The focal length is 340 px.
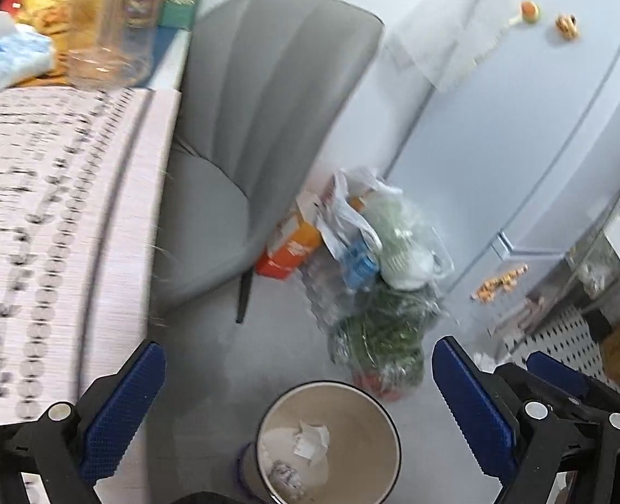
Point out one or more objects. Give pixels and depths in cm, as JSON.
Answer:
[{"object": "grey chair", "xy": [264, 115], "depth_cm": 64.9}]

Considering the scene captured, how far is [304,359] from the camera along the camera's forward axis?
1009 millimetres

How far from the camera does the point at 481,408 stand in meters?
0.075

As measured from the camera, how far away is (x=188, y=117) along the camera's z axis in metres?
0.727

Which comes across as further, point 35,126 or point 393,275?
point 393,275

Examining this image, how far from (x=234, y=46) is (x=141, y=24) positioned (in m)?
0.385

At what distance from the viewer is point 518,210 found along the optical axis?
2.272 ft

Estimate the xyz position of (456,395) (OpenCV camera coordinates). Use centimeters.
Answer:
(4.6, 4.4, 9.1)

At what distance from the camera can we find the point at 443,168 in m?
0.913

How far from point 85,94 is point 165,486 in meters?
0.837

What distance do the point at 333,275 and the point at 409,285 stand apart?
260 mm

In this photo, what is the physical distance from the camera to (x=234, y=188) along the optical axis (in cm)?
74.3

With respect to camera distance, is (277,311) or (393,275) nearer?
(393,275)

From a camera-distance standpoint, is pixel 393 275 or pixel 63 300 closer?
pixel 63 300

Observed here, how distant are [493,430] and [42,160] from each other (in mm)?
341

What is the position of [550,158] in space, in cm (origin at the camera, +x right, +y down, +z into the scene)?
(54.5, -20.8, 59.8)

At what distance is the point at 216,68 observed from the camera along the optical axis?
25.99 inches

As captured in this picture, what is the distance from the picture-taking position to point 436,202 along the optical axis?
3.099 ft
